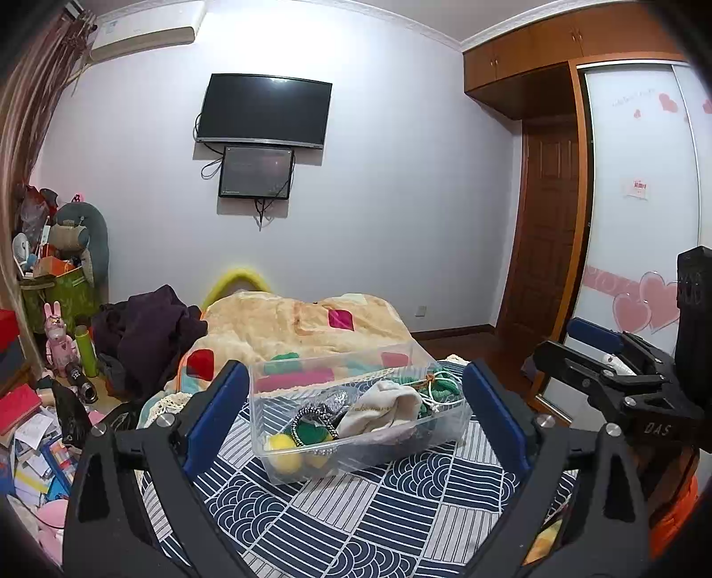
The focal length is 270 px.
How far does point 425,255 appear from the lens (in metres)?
1.936

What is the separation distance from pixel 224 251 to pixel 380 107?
1335 millimetres

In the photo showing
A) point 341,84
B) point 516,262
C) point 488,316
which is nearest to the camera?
point 341,84

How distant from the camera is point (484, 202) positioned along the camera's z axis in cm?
201.3

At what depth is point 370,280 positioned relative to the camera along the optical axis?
183.8cm

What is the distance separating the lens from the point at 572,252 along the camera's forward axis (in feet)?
3.480

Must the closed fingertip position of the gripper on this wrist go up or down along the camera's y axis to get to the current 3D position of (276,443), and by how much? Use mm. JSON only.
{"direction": "down", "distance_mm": 132}

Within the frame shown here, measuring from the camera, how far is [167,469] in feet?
0.159

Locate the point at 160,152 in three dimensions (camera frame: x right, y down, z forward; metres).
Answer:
(-1.116, -0.769, 1.119)

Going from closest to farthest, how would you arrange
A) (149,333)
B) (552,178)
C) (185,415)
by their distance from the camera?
1. (185,415)
2. (149,333)
3. (552,178)

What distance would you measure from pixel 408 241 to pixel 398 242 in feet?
0.268

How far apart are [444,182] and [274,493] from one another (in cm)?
201.7

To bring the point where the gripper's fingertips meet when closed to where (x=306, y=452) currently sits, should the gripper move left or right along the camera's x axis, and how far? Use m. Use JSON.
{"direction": "left", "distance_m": 0.048}

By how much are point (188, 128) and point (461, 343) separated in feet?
8.252

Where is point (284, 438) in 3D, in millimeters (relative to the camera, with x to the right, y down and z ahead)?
(-79, 165, 260)

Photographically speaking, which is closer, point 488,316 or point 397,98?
point 397,98

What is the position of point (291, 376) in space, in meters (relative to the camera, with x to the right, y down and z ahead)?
(-0.095, 0.131, 0.379)

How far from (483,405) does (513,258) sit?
249.6 centimetres

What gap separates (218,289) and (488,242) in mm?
2096

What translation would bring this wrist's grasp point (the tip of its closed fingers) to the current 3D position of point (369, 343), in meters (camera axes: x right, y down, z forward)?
(0.038, 0.131, 0.663)

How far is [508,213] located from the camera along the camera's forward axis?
7.060 feet

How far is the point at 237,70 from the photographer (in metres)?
1.125

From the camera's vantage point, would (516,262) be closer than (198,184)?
No

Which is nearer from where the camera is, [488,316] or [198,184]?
[198,184]

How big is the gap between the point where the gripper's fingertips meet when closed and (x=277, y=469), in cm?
19.7

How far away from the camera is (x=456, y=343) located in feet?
7.113

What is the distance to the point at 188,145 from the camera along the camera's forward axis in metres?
1.176
